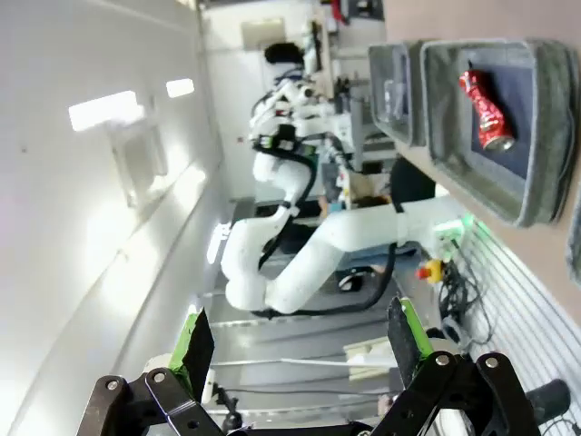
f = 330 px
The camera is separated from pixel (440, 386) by 0.08 m.
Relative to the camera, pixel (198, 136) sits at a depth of 4.50 m.
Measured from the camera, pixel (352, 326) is 3.78 m away.
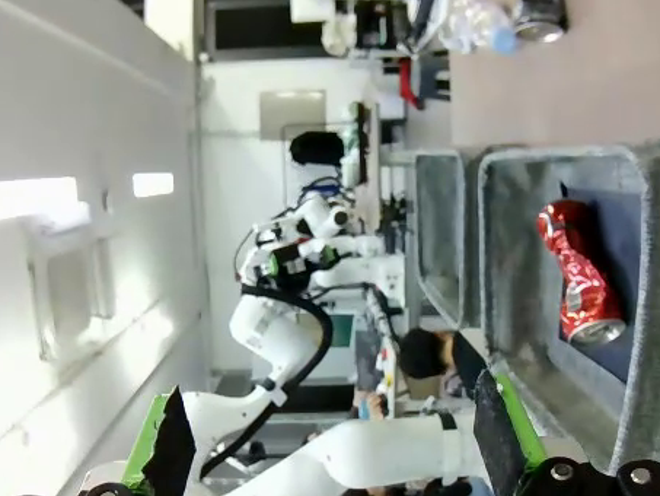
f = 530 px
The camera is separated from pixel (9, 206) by 2.27 m.
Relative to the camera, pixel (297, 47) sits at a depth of 5.42 m.
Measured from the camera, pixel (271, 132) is 5.44 m away.
